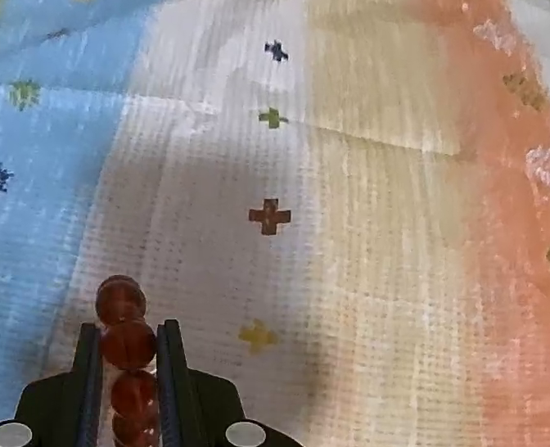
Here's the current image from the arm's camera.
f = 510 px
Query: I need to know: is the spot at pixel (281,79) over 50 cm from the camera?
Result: No
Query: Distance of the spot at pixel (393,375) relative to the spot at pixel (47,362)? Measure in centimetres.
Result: Around 15.0 cm
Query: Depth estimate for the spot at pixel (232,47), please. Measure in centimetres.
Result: Around 29.6 cm
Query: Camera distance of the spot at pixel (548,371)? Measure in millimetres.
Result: Around 230 mm
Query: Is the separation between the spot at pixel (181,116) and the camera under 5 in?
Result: No
